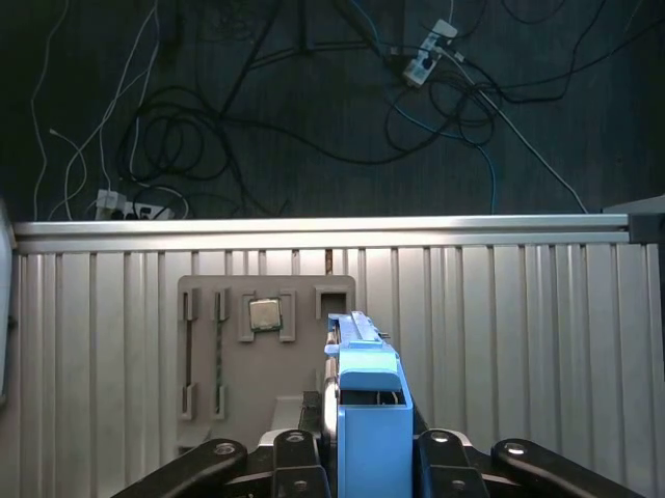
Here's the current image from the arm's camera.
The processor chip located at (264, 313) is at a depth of 0.470 metres.
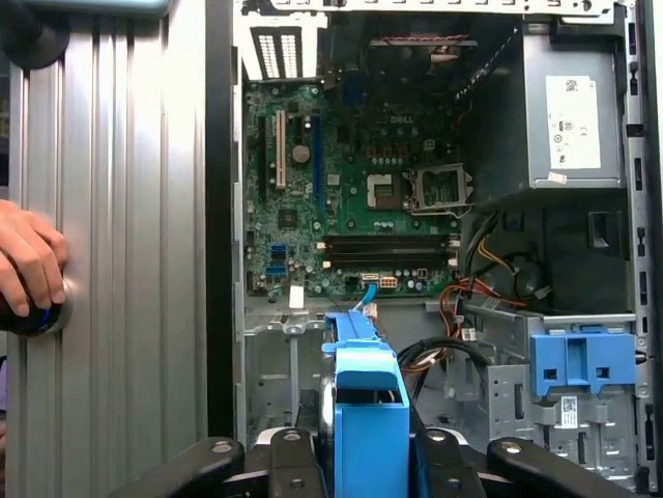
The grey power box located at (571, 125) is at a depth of 0.335 metres.
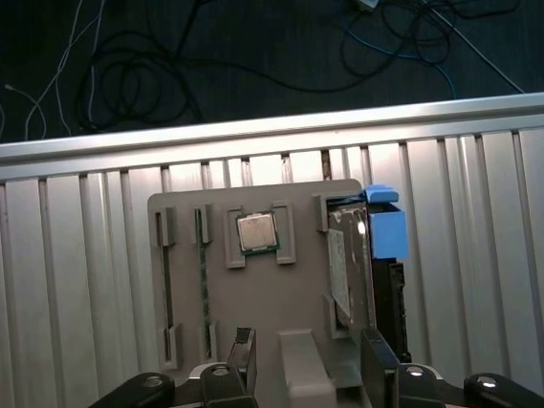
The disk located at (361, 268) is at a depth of 0.226 metres.
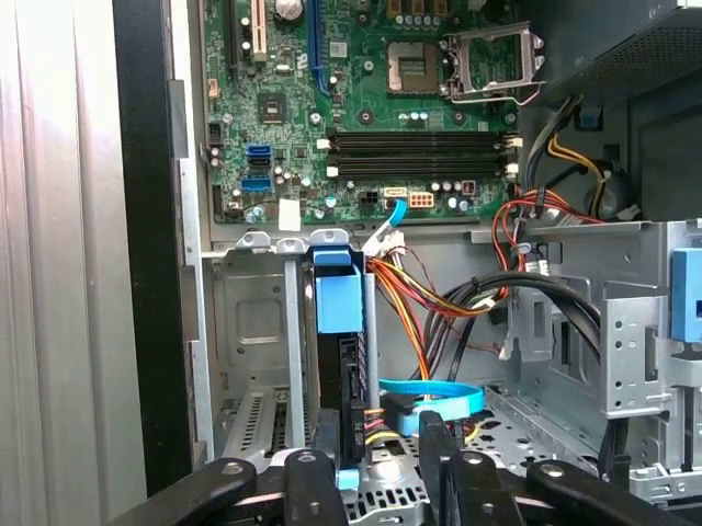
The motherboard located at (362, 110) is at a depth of 0.343 metres.
